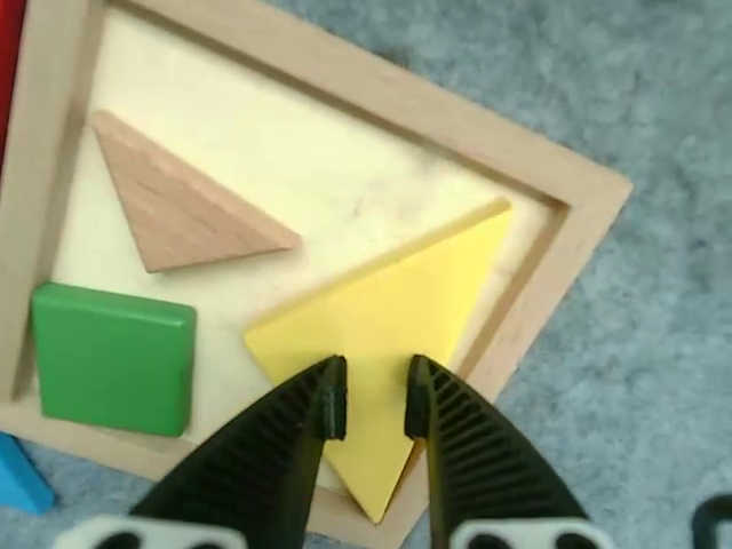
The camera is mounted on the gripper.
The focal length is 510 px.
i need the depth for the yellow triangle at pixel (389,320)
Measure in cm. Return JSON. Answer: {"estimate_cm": 12.1}
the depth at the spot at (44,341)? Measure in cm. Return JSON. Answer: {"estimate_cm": 12.2}
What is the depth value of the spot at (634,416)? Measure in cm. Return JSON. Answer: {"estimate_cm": 14.0}
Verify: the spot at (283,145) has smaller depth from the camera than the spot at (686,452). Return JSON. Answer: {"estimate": true}
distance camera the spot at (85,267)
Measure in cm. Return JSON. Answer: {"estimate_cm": 12.3}
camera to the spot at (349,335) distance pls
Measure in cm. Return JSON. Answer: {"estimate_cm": 12.3}
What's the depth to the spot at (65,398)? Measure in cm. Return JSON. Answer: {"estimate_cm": 12.8}
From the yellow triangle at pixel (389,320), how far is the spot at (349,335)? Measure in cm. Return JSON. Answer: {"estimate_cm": 1.0}
